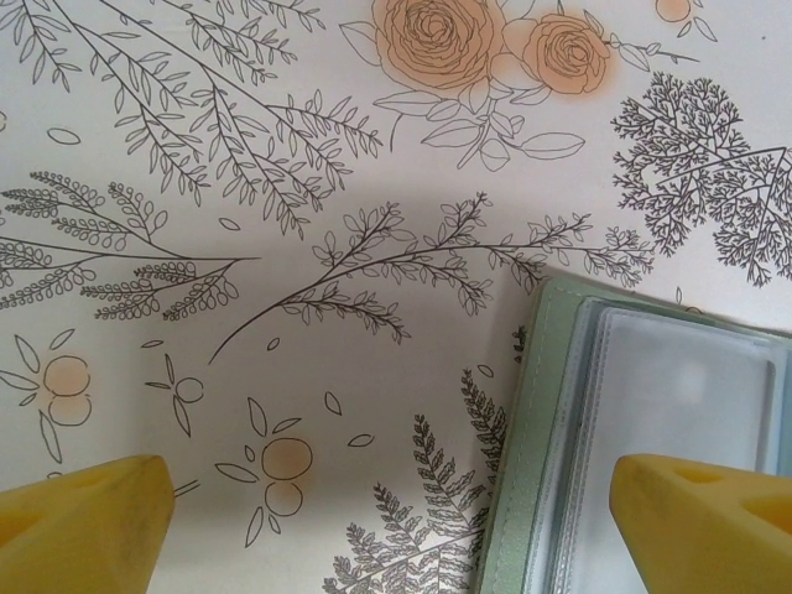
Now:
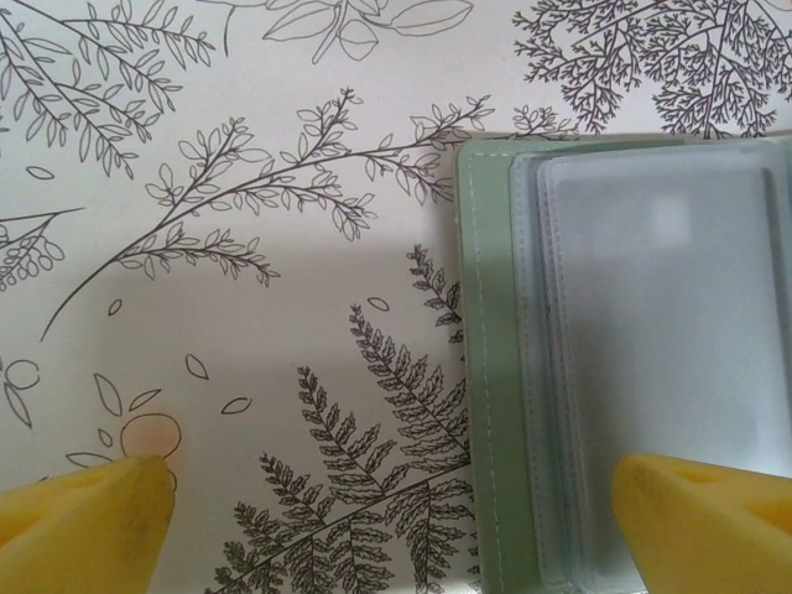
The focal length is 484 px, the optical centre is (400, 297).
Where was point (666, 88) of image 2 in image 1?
[724, 228]
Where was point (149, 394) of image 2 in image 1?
[291, 421]
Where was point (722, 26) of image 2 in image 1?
[769, 186]
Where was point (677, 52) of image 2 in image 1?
[734, 201]
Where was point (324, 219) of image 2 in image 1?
[451, 295]
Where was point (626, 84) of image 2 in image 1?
[694, 221]
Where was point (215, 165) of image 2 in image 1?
[371, 238]
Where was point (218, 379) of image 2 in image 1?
[349, 416]
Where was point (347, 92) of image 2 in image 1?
[481, 195]
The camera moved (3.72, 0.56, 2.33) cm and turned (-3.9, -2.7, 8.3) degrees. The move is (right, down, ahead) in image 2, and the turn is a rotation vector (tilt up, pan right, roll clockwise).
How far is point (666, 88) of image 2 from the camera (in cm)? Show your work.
Same point in image 1: (724, 228)
Lens distortion: small
With the camera's turn undone = (724, 228) rotated by (3.9, 2.7, -8.3) degrees = (747, 141)
Parallax in x = 747 - 666 = 81 px
Pixels from centre = 747 - 400 = 347 px
Depth = (focal length * move right - pixels from centre * move ahead) / parallax = (484 * 3.72 - 347 * 2.33) / 81 = (1800.48 - 808.51) / 81 = 991.97 / 81 = 12.2 cm
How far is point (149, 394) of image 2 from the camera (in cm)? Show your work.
Same point in image 1: (291, 421)
Lens distortion: small
With the camera's turn undone = (291, 421) rotated by (3.9, 2.7, -8.3) degrees = (332, 398)
Parallax in x = 332 - 149 = 183 px
Pixels from centre = 332 - 400 = -68 px
Depth = (focal length * move right - pixels from centre * move ahead) / parallax = (484 * 3.72 - (-68) * 2.33) / 183 = (1800.48 - (-158.44)) / 183 = 1958.92 / 183 = 10.7 cm
